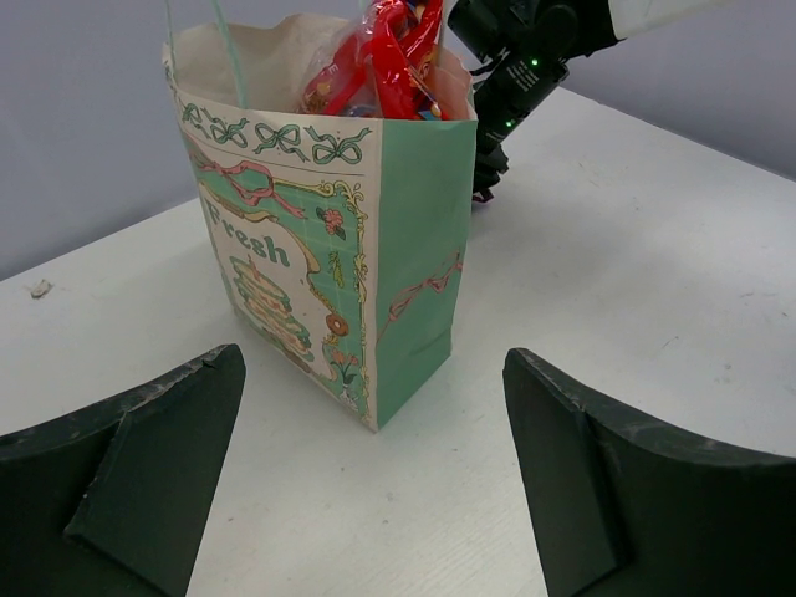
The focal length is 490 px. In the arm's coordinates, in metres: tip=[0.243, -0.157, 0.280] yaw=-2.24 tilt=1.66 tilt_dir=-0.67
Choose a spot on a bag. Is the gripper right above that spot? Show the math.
Bag: pixel (338, 217)
Where the gripper would land: (402, 590)
Error right in the picture ≈ -0.026 m
Error up in the picture ≈ 0.134 m
Picture right, in the arm's axes = (cos(yaw), sin(yaw)) = (cos(-2.24), sin(-2.24)) = (-0.620, -0.784)
Picture up, in the arm's axes = (-sin(yaw), cos(yaw)) = (0.784, -0.620)
Move = error right × picture right + error up × picture up = -0.026 × (-0.620, -0.784) + 0.134 × (0.784, -0.620) = (0.121, -0.063) m
Goal = tip + move = (0.243, -0.157) + (0.121, -0.063) = (0.364, -0.220) m
Distance to move = √(0.121² + (-0.063)²) = 0.136 m
Lined up (within 0.02 m)? 0.136 ≥ 0.02, so no
